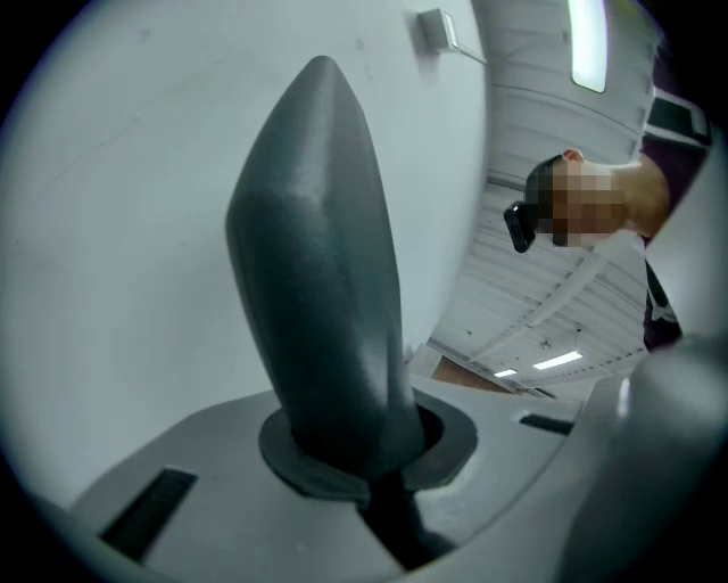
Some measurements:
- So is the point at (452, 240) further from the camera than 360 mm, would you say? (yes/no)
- yes
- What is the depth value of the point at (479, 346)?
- 430.0 cm
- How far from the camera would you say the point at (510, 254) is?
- 174.6 cm
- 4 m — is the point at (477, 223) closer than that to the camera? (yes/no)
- yes
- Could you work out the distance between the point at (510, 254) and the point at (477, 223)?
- 65.2 cm
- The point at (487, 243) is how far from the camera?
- 187.1 cm
